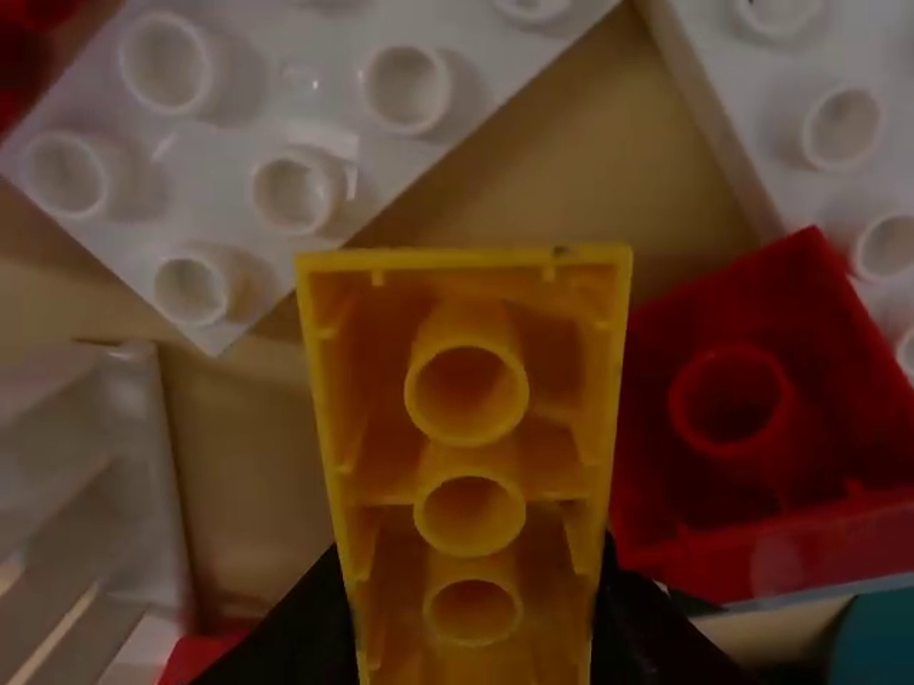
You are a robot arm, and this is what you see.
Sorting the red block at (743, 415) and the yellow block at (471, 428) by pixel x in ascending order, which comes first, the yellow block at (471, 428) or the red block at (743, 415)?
the yellow block
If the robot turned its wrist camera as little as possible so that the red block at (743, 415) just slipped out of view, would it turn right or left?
left
